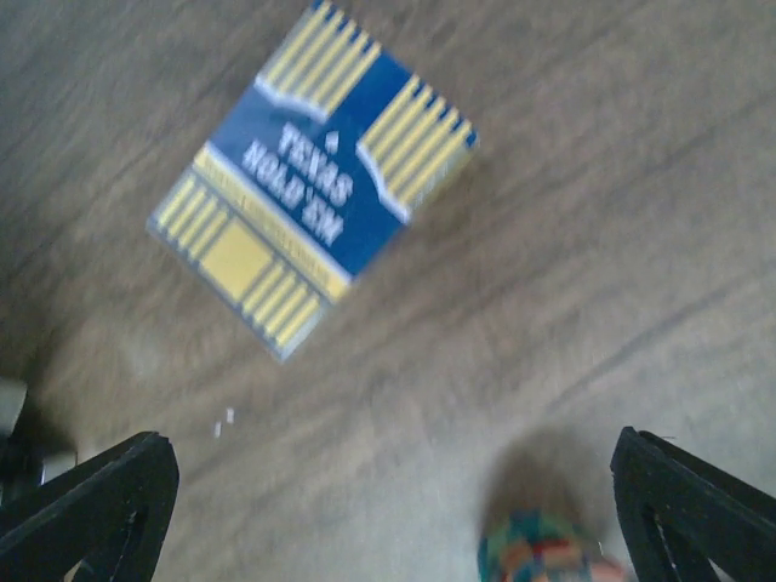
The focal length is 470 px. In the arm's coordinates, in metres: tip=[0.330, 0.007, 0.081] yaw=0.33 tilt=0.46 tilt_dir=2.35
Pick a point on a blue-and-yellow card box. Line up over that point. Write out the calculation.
Blue-and-yellow card box: at (337, 142)
Spot straight below the gripper: (434, 387)
Gap right in the image ≈ -0.026 m
Gap up in the image ≈ 0.078 m
Image right, in the arm's axes = (cos(yaw), sin(yaw)) = (cos(0.33), sin(0.33)) = (0.946, 0.324)
Image up, in the arm's axes = (-sin(yaw), cos(yaw)) = (-0.324, 0.946)
Move = gap right × image right + gap up × image up = -0.026 × (0.946, 0.324) + 0.078 × (-0.324, 0.946) = (-0.050, 0.065) m
Goal = tip + move = (0.330, 0.007) + (-0.050, 0.065) = (0.280, 0.072) m
Length of the move = √((-0.050)² + 0.065²) = 0.082 m
Lined up already (within 0.02 m)? 0.082 ≥ 0.02, so no
